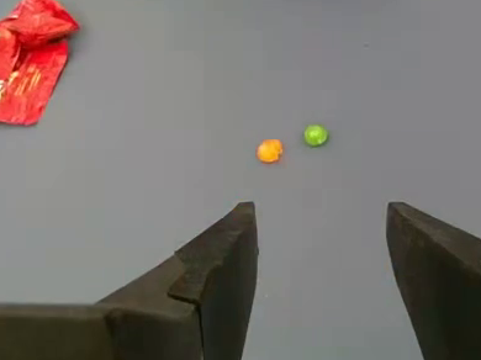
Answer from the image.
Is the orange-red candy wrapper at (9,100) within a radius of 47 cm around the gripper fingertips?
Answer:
Yep
